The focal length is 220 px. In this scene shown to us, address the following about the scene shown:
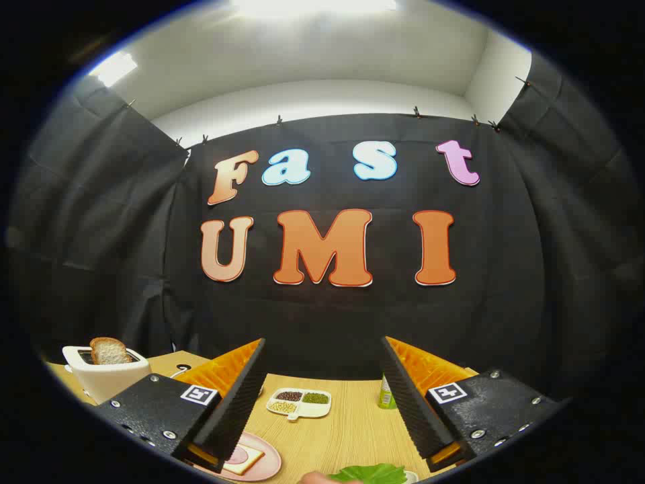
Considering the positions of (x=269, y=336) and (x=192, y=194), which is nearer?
(x=269, y=336)

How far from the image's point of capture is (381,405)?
373 millimetres

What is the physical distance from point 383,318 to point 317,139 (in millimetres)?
927

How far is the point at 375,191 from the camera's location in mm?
808

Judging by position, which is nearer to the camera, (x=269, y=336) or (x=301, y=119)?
(x=269, y=336)

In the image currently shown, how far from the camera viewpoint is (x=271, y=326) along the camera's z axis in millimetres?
790

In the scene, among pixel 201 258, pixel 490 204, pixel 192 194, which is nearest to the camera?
pixel 490 204

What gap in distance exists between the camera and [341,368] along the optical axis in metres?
0.679

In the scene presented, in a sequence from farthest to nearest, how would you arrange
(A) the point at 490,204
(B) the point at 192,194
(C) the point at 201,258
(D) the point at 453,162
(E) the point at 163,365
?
(B) the point at 192,194 > (C) the point at 201,258 > (D) the point at 453,162 > (A) the point at 490,204 > (E) the point at 163,365

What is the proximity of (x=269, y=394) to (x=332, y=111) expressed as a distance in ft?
4.714

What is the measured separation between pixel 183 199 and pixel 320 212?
865 mm

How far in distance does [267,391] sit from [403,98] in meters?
1.636

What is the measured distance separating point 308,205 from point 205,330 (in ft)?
2.748

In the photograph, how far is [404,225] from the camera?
74.9 centimetres

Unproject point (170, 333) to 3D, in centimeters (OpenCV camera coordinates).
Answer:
(-80.9, 54.5, 86.6)

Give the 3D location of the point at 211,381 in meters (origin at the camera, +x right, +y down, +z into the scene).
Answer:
(-0.056, 0.079, 0.078)

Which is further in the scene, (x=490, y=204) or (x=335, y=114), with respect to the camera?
(x=335, y=114)

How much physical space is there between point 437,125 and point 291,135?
0.726m

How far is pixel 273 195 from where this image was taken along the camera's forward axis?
3.044 ft

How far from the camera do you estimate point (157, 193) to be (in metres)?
1.006

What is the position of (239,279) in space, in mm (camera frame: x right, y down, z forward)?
(-353, 179, 878)

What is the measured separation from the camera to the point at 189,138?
50.70 inches

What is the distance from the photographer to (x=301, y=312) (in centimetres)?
77.1
